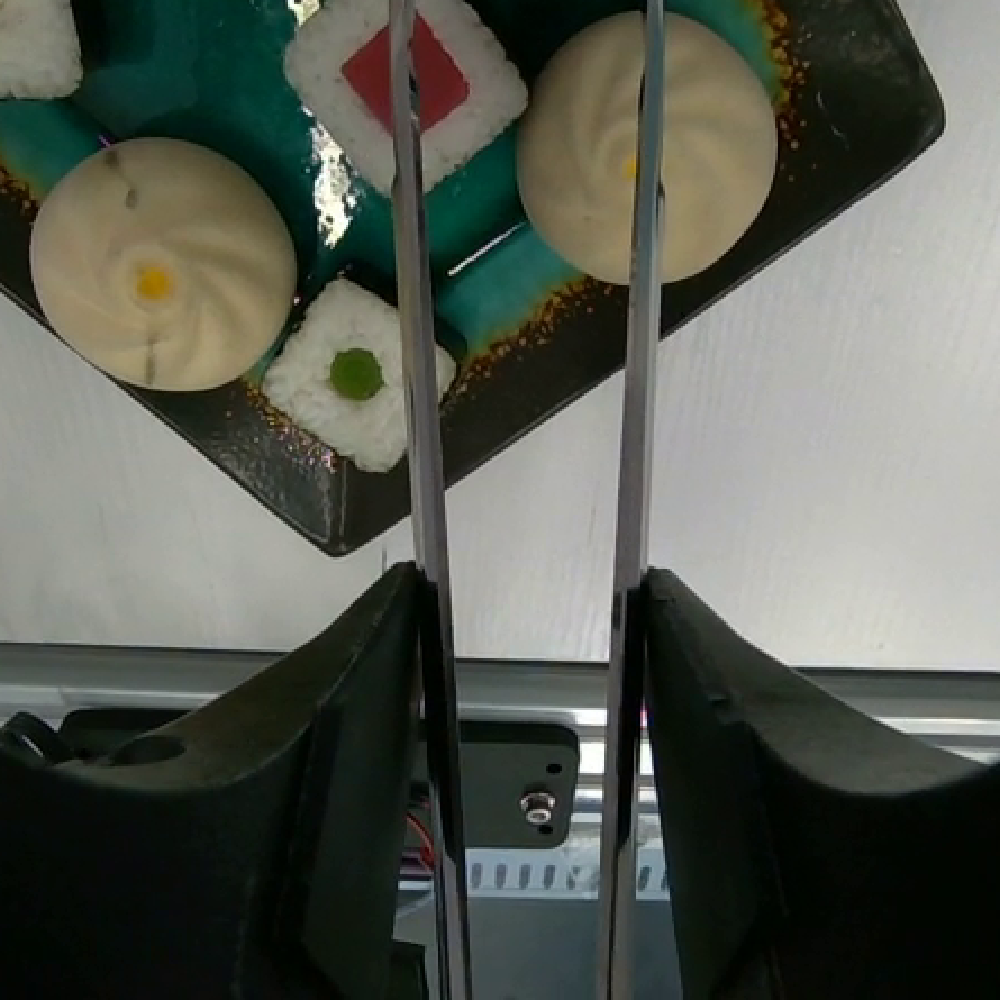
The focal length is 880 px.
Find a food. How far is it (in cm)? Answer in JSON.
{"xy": [165, 259], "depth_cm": 19.0}
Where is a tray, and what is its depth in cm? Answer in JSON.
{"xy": [183, 43], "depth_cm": 19.9}
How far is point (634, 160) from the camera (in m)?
0.182
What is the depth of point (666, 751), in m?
0.113
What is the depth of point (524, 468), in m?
0.280
